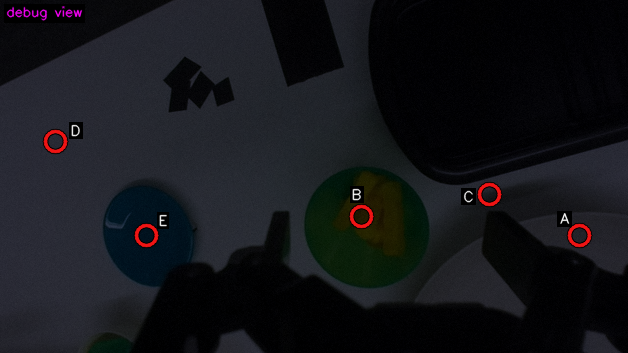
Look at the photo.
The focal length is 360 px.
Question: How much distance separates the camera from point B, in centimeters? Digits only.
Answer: 25.2

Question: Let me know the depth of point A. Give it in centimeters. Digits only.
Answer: 25.3

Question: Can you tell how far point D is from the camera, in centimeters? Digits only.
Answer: 35.9

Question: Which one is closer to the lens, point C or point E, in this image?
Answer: point C

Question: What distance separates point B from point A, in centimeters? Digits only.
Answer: 15.3

